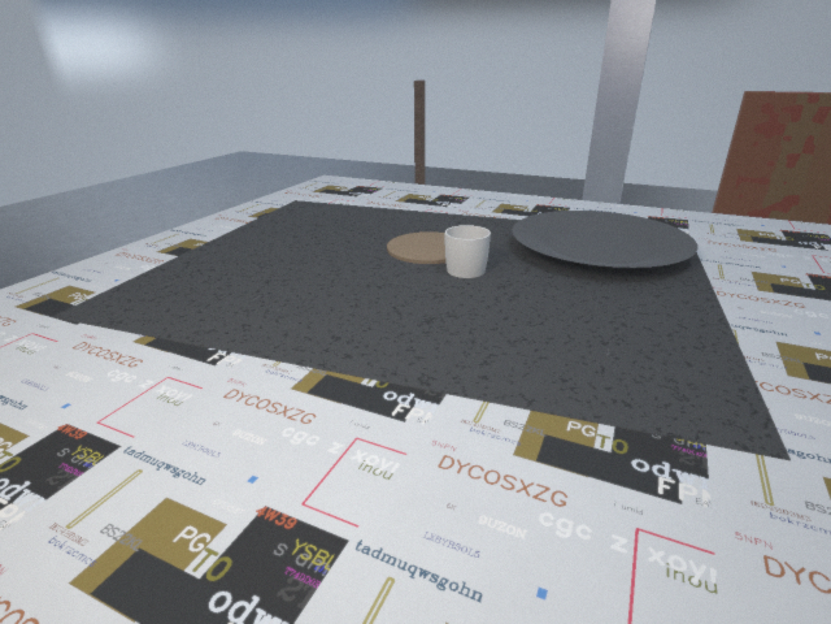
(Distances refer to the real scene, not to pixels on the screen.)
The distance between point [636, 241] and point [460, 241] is 0.238 m.
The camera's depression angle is 27°.
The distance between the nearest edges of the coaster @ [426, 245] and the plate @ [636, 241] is 0.049 m.
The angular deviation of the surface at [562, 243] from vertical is 90°.
